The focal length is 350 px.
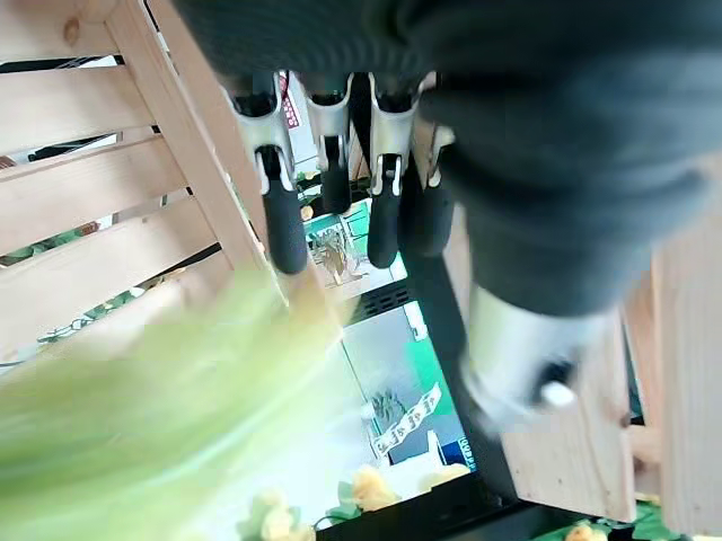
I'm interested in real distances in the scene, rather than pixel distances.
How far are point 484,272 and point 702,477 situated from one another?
164 millimetres

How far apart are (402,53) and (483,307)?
53mm

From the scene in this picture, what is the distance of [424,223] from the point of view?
146mm

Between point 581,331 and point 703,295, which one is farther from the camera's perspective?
point 703,295

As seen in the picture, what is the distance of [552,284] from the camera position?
0.067m

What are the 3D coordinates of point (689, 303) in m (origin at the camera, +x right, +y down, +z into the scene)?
(0.114, 0.005, 0.126)

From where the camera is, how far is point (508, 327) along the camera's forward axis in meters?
0.078

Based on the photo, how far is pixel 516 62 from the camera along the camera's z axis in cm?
4.9

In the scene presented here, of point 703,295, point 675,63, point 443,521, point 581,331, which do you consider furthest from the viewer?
point 443,521

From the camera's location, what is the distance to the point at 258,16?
0.212 ft

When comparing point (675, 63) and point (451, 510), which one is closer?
point (675, 63)

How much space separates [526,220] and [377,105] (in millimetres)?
78

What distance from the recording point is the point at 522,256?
0.066 meters

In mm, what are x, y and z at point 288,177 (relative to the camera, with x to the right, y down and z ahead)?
(-30, -42, 130)

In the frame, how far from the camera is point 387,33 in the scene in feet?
0.202

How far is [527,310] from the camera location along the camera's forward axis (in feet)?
0.237

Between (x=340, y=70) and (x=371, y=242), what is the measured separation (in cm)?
9.5

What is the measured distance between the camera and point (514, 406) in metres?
0.089

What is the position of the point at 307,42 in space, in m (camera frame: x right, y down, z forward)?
(-0.011, -0.047, 0.066)

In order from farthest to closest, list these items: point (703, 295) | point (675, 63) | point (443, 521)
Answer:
point (443, 521), point (703, 295), point (675, 63)

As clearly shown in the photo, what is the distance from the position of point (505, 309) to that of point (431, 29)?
0.173 feet

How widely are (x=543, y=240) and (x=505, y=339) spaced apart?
2.7cm

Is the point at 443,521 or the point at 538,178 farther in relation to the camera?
the point at 443,521
